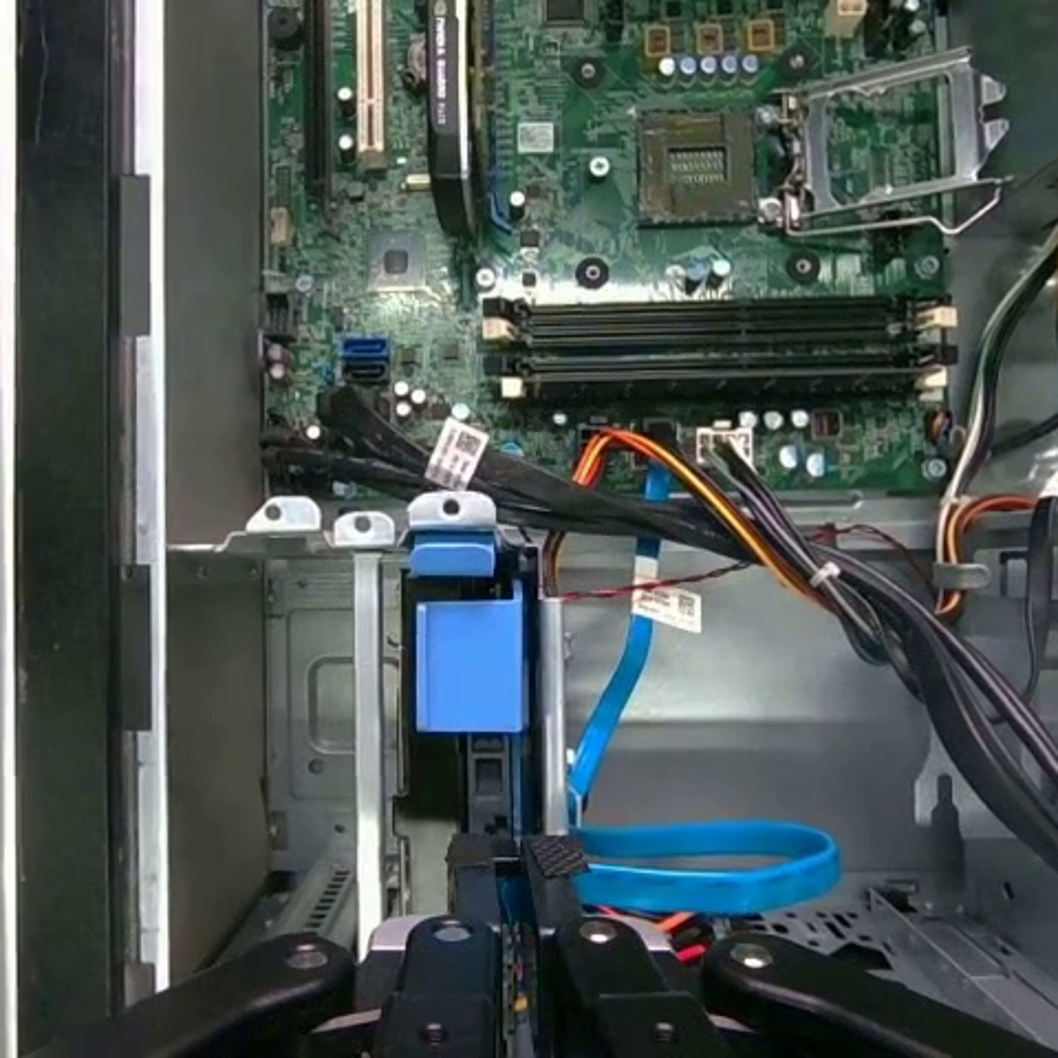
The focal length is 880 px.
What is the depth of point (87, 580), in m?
0.16
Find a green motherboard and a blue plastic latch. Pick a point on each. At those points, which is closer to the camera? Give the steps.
Green motherboard: at (622, 155), depth ≈ 31.8 cm
Blue plastic latch: at (470, 684), depth ≈ 17.4 cm
Depths: 17.4 < 31.8
Closer: blue plastic latch
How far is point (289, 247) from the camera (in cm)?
32.4
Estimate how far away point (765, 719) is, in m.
0.33
